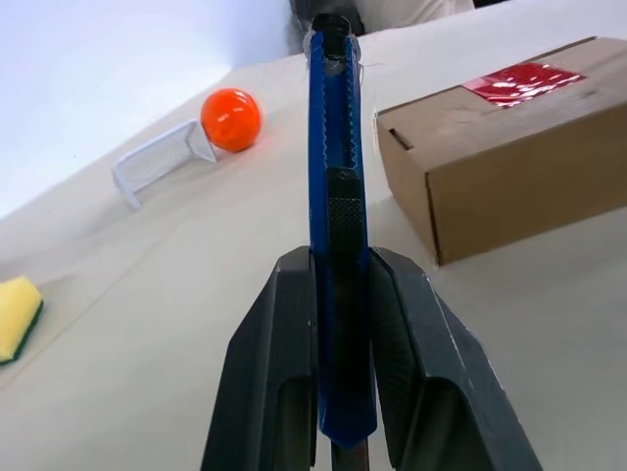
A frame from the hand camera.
* **the small white goal @ 158,162 camera range:** 429 millimetres
* **farther object (the point at 313,294 | the orange ball @ 231,119):** the orange ball @ 231,119
* **front-most of the point at 529,161, the point at 313,165:** the point at 313,165
